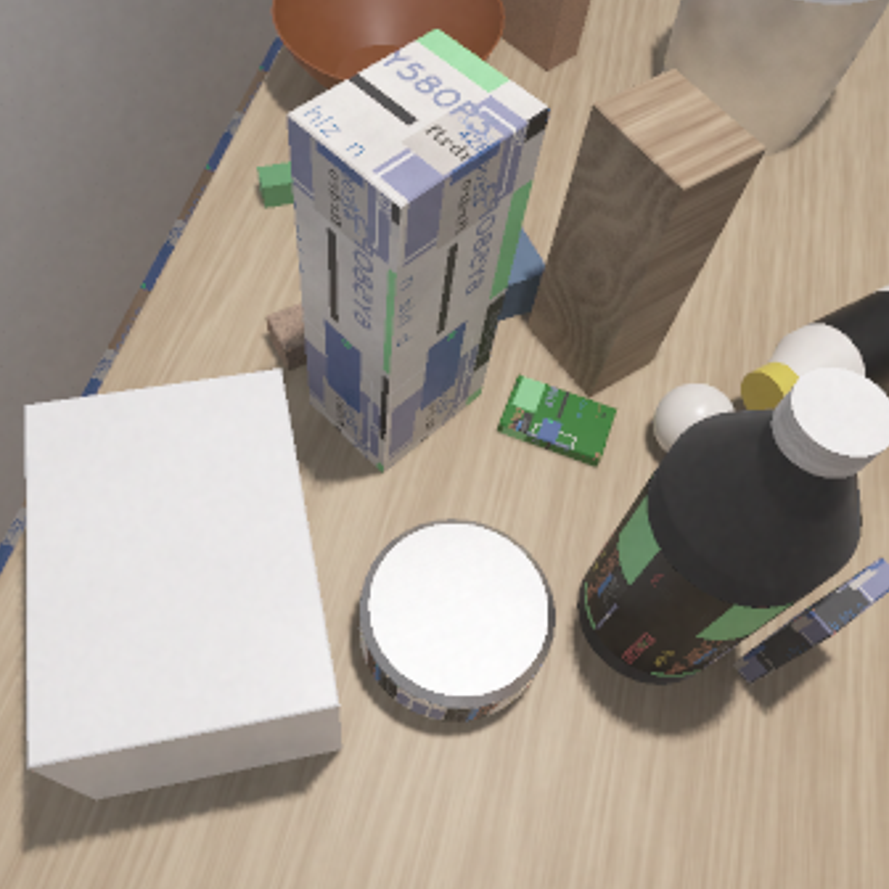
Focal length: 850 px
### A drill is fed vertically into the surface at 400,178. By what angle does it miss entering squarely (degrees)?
0°.

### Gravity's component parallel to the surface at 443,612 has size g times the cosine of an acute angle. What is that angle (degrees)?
90°.

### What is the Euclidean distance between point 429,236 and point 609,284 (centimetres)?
13.2 centimeters.

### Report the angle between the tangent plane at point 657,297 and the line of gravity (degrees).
0°.

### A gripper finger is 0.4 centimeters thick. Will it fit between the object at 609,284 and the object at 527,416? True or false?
True.

